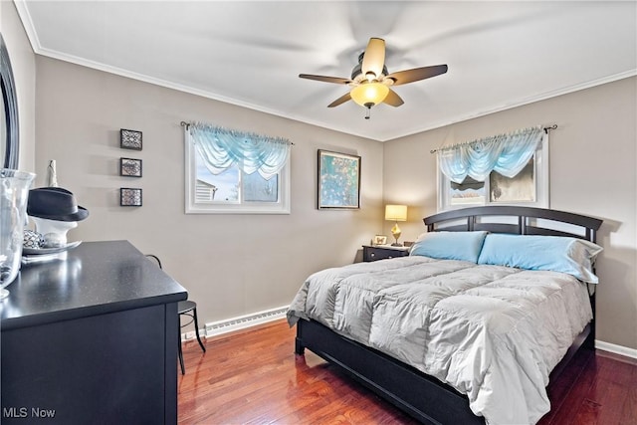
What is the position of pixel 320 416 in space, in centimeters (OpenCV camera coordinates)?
(2, 127, 187)

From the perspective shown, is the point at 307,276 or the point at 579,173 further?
the point at 307,276

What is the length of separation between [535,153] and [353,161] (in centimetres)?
218

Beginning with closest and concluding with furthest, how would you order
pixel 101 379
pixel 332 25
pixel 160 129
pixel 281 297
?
1. pixel 101 379
2. pixel 332 25
3. pixel 160 129
4. pixel 281 297

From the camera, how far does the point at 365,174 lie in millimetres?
4621

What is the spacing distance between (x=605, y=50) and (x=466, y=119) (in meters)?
1.52

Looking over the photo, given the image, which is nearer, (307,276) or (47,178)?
(47,178)

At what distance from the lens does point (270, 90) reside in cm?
301

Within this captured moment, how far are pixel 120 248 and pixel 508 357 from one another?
210 cm

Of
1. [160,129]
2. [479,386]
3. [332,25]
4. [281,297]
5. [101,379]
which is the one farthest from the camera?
[281,297]

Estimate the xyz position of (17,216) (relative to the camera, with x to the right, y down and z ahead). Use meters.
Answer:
(-0.77, 0.01, 0.77)

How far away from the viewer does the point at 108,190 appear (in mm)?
2574

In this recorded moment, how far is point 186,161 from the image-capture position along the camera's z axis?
117 inches

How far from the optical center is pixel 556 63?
249 cm

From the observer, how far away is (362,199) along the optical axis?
458 centimetres

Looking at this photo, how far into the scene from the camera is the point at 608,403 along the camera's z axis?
2.01 metres

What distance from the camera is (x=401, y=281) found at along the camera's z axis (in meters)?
2.22

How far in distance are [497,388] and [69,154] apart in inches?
128

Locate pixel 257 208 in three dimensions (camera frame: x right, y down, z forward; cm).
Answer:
(-70, -5, 347)

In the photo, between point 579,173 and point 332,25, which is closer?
point 332,25

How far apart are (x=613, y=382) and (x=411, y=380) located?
1764 mm

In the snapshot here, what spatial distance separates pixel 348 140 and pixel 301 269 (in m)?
1.97

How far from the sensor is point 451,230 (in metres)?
3.79
